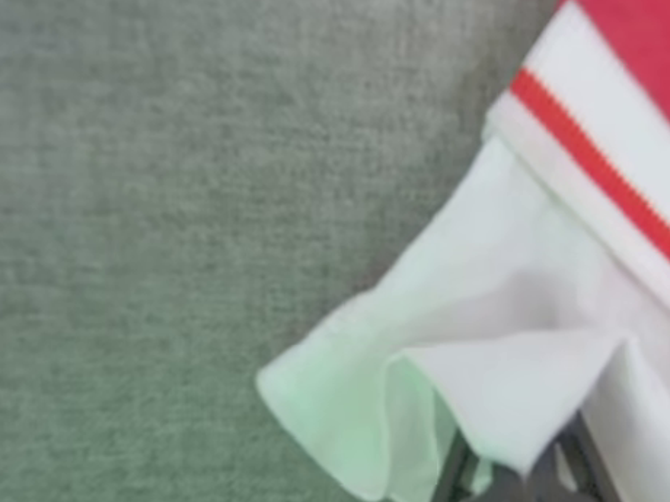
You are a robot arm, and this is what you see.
<question>Report the depth value at the spot at (222, 459).</question>
<answer>roughly 11.6cm</answer>
<question>is the spot at (140, 479) further away than 15cm from cam</question>
<answer>no</answer>
<question>Could you estimate how far the spot at (38, 456) is from the camera?</question>
<answer>roughly 11.6cm</answer>
